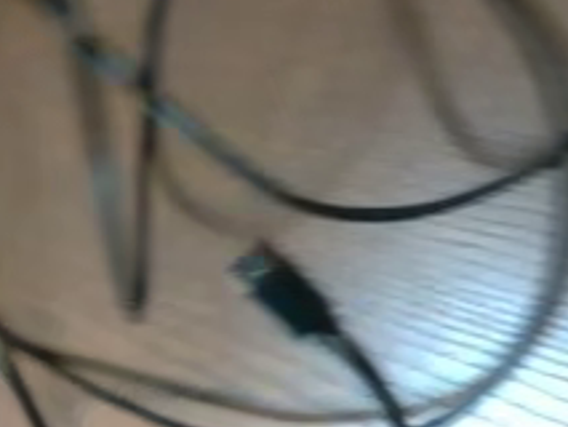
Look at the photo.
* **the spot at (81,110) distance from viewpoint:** 0.368 m.
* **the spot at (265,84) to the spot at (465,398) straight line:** 0.134 m.
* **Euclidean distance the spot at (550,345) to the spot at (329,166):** 0.100 m.
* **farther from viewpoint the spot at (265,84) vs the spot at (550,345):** The spot at (265,84).
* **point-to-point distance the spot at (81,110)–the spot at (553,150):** 0.194 m.
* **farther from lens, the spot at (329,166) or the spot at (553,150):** The spot at (329,166).
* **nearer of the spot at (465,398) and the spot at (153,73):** The spot at (465,398).
